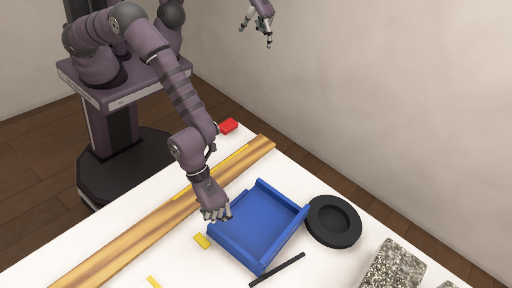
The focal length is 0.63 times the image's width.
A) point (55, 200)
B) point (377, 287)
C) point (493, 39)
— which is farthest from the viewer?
point (55, 200)

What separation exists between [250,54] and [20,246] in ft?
5.96

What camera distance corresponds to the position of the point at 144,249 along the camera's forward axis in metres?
0.98

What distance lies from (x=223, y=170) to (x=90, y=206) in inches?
37.35

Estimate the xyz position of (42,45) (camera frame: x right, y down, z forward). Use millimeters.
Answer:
(-1370, -632, 2109)

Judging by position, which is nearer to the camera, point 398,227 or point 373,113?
point 373,113

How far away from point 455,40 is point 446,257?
4.381ft

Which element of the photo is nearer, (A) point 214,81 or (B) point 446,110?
(B) point 446,110

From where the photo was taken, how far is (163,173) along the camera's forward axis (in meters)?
1.21

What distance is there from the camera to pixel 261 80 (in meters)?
2.49

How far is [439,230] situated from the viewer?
6.977 feet

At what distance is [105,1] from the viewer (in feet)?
4.24

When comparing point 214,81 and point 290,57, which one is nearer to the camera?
point 290,57

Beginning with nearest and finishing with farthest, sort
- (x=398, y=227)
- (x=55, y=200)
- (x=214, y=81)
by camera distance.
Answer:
(x=55, y=200)
(x=398, y=227)
(x=214, y=81)

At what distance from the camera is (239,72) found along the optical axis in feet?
8.52

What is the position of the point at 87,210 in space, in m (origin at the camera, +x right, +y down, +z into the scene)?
(-0.946, 0.373, 1.846)

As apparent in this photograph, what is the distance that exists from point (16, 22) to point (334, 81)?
1.93 meters

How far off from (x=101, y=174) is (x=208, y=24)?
1445mm

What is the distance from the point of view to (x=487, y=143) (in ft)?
5.59

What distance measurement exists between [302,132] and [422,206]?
944 millimetres

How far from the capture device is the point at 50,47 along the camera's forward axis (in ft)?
7.07

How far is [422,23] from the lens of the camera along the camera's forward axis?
163.2cm

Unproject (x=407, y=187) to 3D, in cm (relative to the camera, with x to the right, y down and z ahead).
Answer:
(98.0, 28.1, 212.6)
